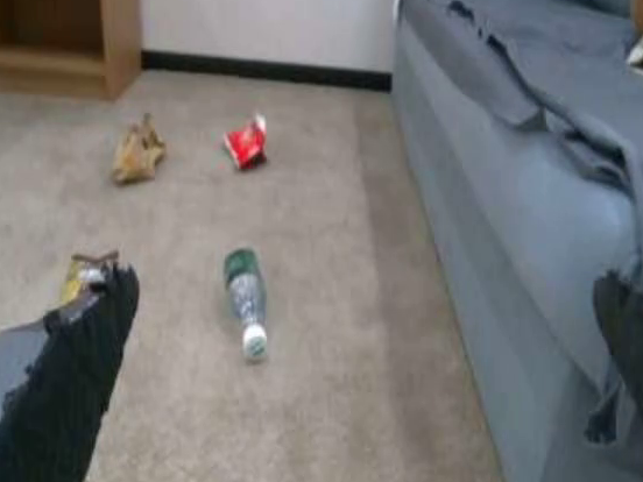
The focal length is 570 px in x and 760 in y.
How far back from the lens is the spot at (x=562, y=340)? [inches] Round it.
Approximately 20 inches

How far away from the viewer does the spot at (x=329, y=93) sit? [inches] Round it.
Approximately 73 inches

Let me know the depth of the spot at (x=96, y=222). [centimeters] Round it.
Approximately 105 centimeters

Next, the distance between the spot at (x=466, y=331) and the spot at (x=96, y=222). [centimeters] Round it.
Approximately 68 centimeters

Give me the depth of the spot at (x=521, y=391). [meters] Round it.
Approximately 0.60 meters

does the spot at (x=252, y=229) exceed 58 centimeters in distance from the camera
Yes

